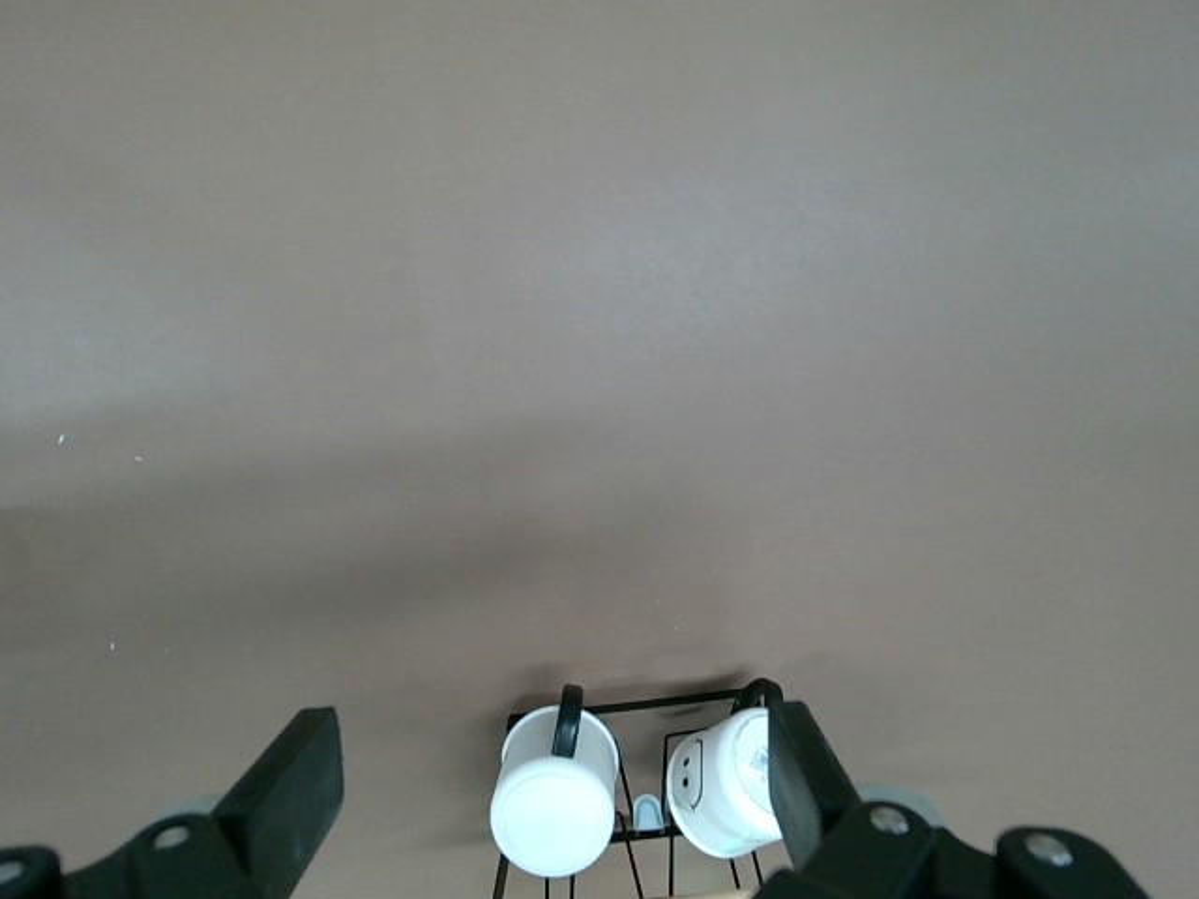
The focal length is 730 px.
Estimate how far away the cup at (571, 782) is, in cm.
51.9
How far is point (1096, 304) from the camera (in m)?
0.583
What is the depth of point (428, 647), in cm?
63.2
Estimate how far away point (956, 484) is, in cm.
60.7
